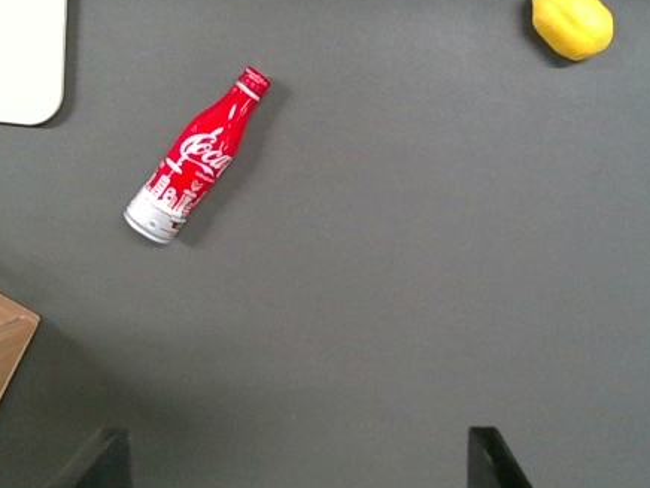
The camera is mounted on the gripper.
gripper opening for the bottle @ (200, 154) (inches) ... 2
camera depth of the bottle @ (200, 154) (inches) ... 21
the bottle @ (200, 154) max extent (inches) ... 7
